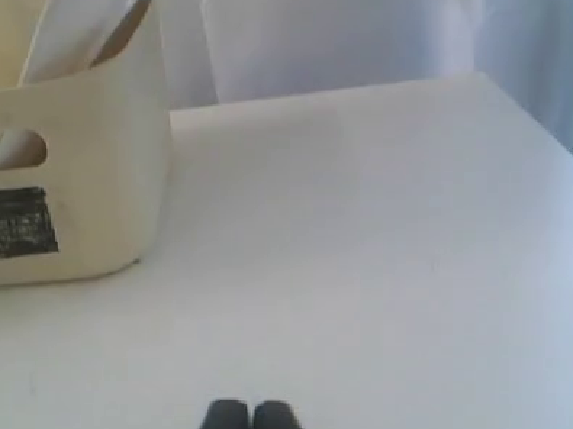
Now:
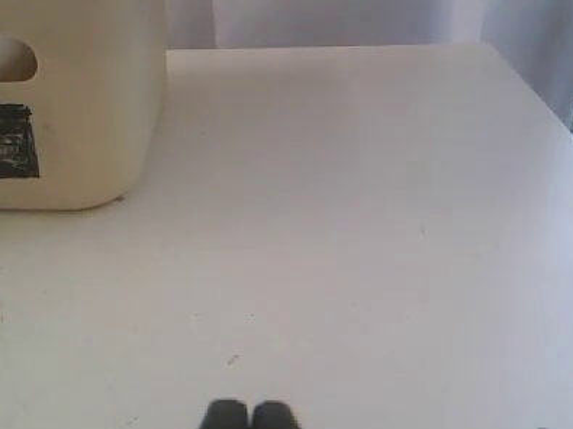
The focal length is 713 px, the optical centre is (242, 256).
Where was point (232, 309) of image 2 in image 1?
[251, 362]
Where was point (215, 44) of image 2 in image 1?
[216, 98]
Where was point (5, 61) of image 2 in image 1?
[17, 150]
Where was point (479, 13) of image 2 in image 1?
[470, 41]
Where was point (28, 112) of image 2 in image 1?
[42, 193]
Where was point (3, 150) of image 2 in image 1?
[22, 229]
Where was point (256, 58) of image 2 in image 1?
[257, 107]
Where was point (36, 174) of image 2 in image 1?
[55, 248]
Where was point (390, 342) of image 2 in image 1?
[407, 382]
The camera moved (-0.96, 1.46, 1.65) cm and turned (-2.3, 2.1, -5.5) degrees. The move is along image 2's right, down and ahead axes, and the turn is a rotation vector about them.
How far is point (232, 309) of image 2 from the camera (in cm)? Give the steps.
In image 1: (251, 362)
Lens distortion: small
Without the rotation = (251, 362) rotated by (2.3, -2.1, 5.5) degrees = (216, 332)
Disparity in y = 332 - 309 = 23 px
Pixels from centre = 332 - 256 = 76 px
Depth = (focal length * move down - pixels from centre * move ahead) / disparity = (713 * 1.46 - 76 * 1.65) / 23 = (1040.98 - 125.4) / 23 = 915.58 / 23 = 39.8 cm
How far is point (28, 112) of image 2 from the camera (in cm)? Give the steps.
In image 1: (42, 193)
Lens distortion: small
Without the rotation = (42, 193) rotated by (2.3, -2.1, 5.5) degrees = (21, 143)
Disparity in y = 143 - 112 = 31 px
Pixels from centre = 143 - 256 = -113 px
Depth = (focal length * move down - pixels from centre * move ahead) / disparity = (713 * 1.46 - (-113) * 1.65) / 31 = (1040.98 - (-186.45)) / 31 = 1227.43 / 31 = 39.6 cm
